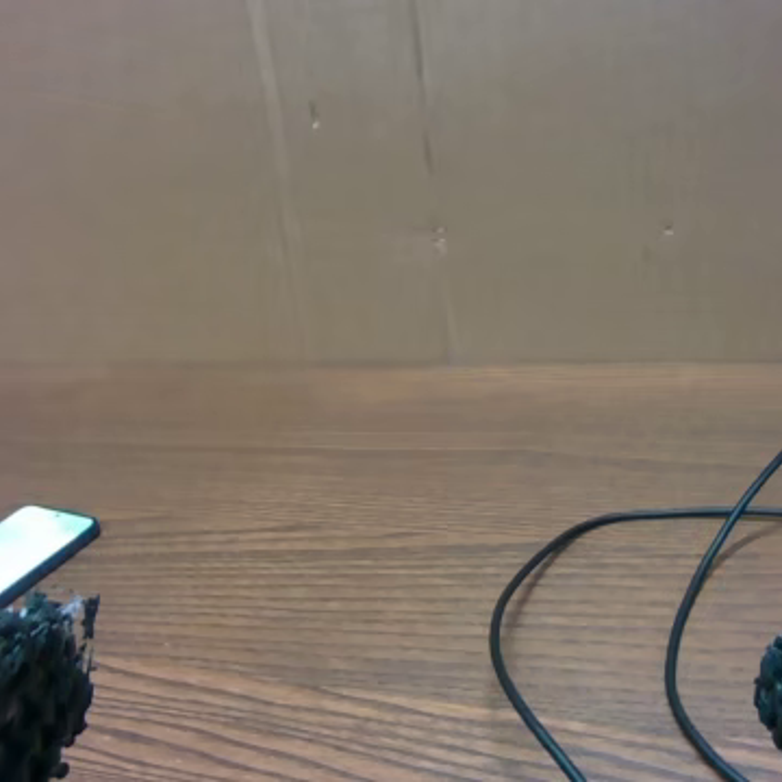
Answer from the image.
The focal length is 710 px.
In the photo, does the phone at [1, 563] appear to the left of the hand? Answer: Yes.
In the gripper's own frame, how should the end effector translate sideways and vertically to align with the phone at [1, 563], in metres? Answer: Left: 0.273 metres, down: 0.206 metres.
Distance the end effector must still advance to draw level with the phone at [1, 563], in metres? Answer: Around 0.273 metres.
